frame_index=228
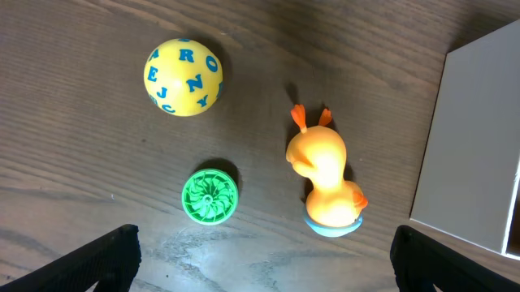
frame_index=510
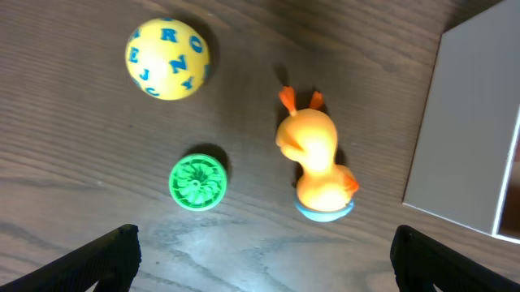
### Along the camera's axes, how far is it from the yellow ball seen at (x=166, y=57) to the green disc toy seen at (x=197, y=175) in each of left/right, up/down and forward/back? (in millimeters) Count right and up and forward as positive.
(13, -92, 41)

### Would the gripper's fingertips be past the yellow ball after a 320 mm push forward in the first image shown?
yes

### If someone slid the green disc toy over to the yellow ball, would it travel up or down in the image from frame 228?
up

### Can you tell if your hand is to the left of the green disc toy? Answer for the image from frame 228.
no

